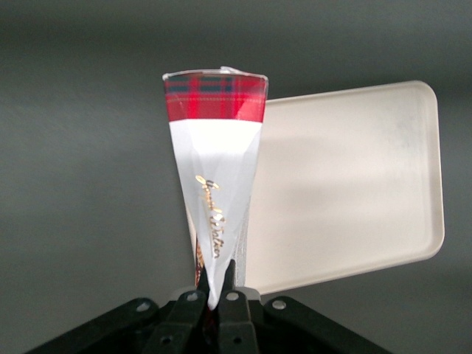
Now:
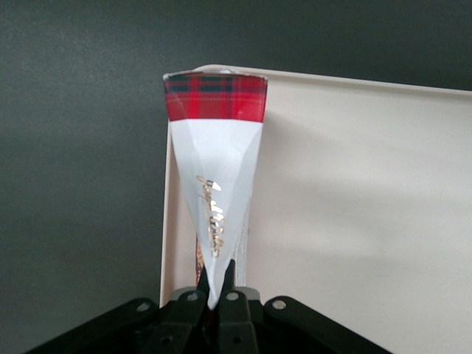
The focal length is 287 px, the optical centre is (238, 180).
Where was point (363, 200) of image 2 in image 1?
[300, 164]
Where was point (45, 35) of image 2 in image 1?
[95, 118]
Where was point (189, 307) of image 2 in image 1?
on the gripper
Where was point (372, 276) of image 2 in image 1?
[319, 206]
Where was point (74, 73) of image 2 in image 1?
[115, 135]
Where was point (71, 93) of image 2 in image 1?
[117, 146]
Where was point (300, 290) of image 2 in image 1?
[280, 227]
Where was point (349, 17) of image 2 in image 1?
[262, 65]
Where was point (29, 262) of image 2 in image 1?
[114, 254]
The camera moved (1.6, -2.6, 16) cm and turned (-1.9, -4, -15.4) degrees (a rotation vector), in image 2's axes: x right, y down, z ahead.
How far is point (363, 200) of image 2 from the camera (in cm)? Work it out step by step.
In image 1: (300, 164)
Lens distortion: small
Without the rotation = (300, 164) rotated by (1.9, 4, 15.4) degrees = (325, 174)
Disparity in x = 325 - 363 = -38 px
Pixels from centre = 325 - 238 = 87 px
Depth = (focal length * move right - pixels from centre * move ahead) / disparity = (287 * 1.6 - 87 * 16) / (-38) = (459.2 - 1392) / (-38) = -932.8 / (-38) = 24.5 cm
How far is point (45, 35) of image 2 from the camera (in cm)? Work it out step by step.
In image 1: (95, 118)
Lens distortion: small
Without the rotation = (95, 118) rotated by (1.9, 4, 15.4) degrees = (140, 77)
Disparity in x = 140 - 45 = 95 px
Pixels from centre = 140 - 238 = -98 px
Depth = (focal length * move right - pixels from centre * move ahead) / disparity = (287 * 1.6 - (-98) * 16) / 95 = (459.2 - (-1568)) / 95 = 2027.2 / 95 = 21.3 cm
